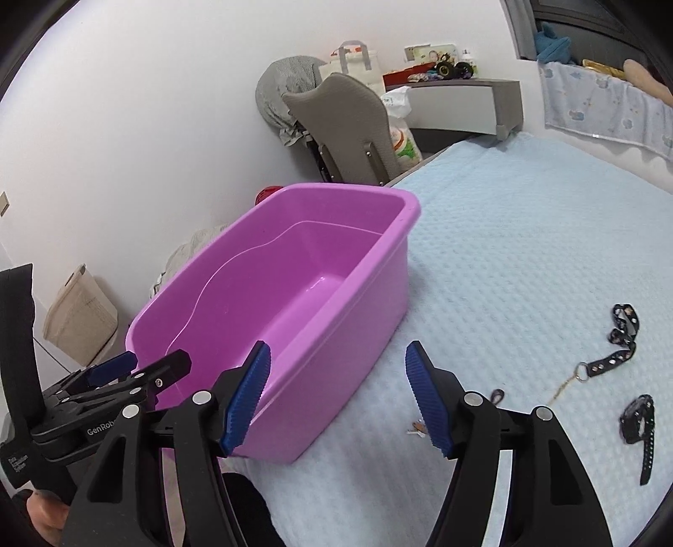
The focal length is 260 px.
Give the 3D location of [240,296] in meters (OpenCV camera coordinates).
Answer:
(-0.155, 0.014, 0.392)

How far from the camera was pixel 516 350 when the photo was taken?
11.10 inches

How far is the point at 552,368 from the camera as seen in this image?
0.241 meters

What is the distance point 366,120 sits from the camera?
2.238 ft

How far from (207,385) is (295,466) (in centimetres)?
20.0

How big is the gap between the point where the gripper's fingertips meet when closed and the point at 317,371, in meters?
0.096

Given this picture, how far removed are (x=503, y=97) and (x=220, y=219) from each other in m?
1.350

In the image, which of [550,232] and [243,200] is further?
[243,200]

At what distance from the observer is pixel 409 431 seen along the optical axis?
0.872 feet

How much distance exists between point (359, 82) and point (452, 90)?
14.59 inches

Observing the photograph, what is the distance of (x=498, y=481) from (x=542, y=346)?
0.190m

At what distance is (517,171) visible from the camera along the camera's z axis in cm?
57.8

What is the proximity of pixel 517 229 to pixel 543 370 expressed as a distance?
0.307 meters

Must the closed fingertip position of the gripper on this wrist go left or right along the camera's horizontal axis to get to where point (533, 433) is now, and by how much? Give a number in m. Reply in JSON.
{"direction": "right", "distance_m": 0.060}

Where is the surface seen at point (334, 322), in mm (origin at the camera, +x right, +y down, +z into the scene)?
(-2, 25, 188)

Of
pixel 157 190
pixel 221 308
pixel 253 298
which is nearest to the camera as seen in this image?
pixel 221 308

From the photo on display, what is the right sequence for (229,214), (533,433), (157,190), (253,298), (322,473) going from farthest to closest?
(229,214)
(157,190)
(253,298)
(322,473)
(533,433)

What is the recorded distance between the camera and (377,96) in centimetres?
58.7

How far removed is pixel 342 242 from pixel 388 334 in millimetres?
161

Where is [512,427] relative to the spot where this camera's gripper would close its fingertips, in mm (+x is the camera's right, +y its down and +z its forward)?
(57, 10, -67)

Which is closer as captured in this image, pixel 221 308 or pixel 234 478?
pixel 234 478

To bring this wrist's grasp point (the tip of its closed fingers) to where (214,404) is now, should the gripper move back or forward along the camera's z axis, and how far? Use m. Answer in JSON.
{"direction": "back", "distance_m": 0.057}

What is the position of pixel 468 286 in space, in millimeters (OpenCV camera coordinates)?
(212, -2, 381)

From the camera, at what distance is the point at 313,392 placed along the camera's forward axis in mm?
226

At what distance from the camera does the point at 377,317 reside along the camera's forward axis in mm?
286

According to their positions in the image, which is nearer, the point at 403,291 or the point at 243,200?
the point at 403,291

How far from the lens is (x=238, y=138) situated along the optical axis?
105.7 cm
